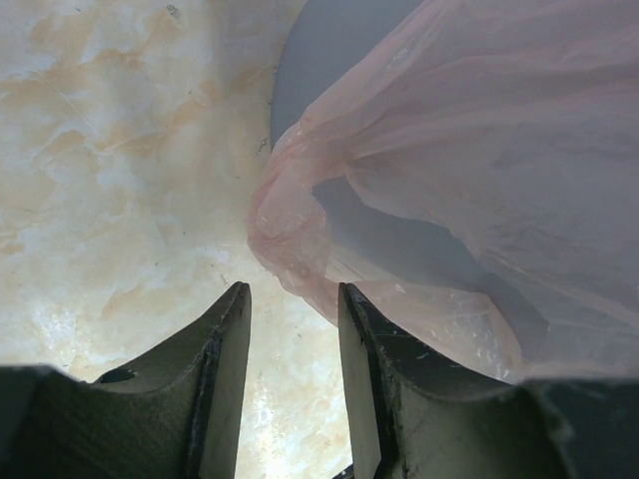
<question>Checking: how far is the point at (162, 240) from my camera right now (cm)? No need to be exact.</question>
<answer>19 cm.</answer>
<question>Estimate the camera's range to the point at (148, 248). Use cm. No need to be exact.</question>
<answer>19 cm.</answer>
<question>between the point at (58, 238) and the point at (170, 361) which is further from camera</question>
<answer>The point at (58, 238).</answer>
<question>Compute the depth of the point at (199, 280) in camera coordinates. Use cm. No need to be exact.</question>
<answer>21 cm.</answer>
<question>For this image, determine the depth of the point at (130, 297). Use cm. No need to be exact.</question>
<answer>19 cm.</answer>
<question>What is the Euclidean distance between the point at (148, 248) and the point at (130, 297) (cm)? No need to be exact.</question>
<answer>2 cm.</answer>
